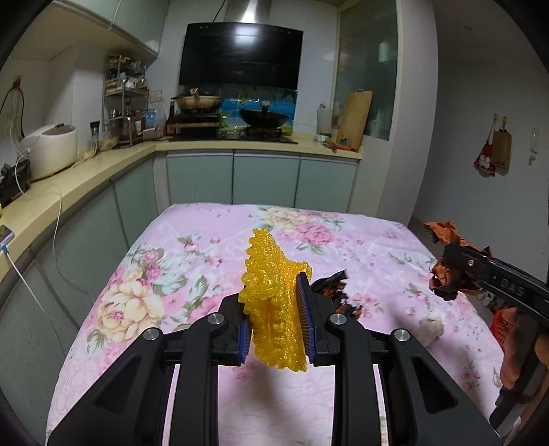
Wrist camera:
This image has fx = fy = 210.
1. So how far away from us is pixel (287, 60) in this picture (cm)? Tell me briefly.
Somewhere near 116.6cm.
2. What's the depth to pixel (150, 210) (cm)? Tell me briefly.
About 95.9cm.
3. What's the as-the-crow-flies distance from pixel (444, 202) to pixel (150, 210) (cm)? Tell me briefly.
Close to 263.0cm.
